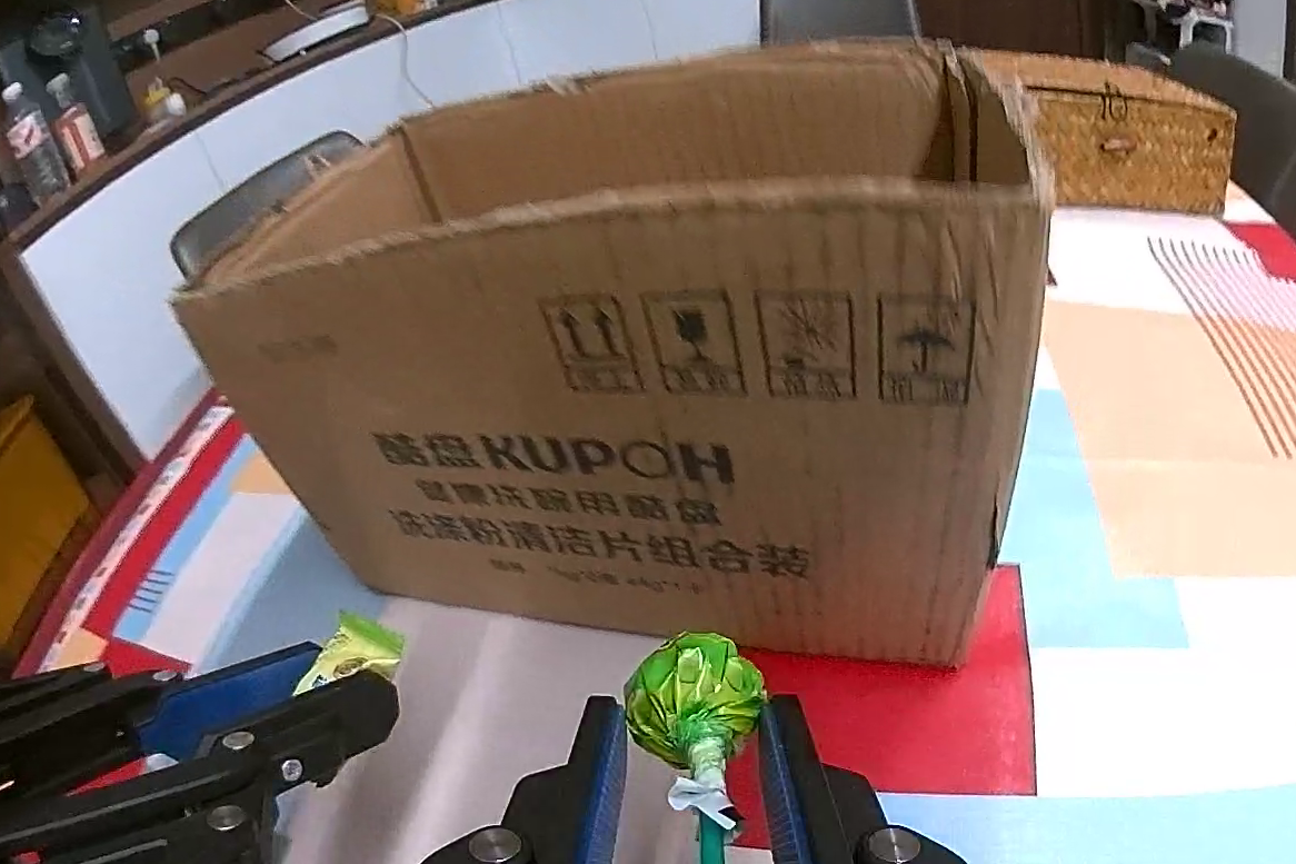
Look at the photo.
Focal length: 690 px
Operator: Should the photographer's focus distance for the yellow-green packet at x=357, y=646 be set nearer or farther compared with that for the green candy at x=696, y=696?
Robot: farther
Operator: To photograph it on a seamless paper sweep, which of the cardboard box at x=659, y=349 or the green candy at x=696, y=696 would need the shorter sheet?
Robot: the green candy
